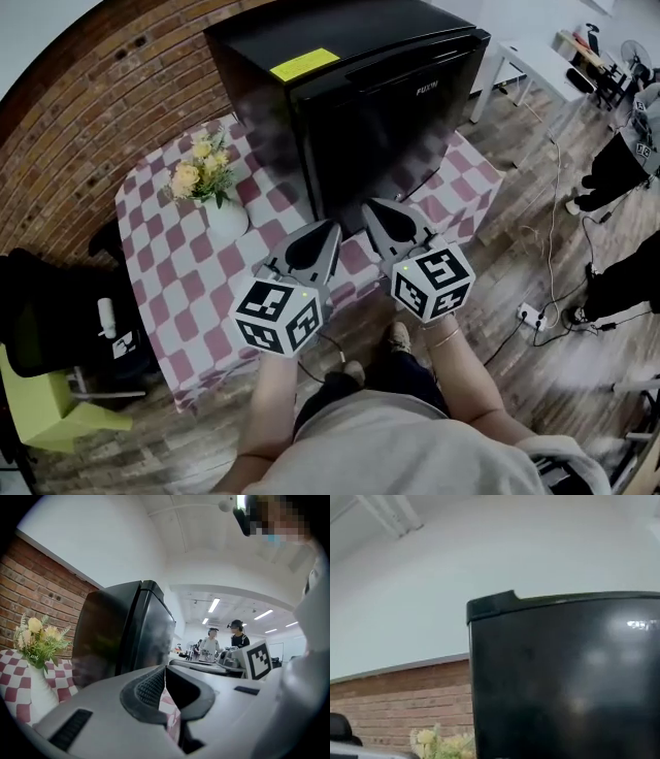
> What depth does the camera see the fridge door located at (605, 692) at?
about 149 mm
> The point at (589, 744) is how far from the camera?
about 129 mm
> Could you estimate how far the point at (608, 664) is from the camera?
about 160 mm
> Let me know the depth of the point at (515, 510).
about 1425 mm
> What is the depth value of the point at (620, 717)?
about 134 mm
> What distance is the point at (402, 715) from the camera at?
about 975 mm
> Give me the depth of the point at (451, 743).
about 328 mm
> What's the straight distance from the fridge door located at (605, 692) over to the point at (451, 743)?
about 342 mm
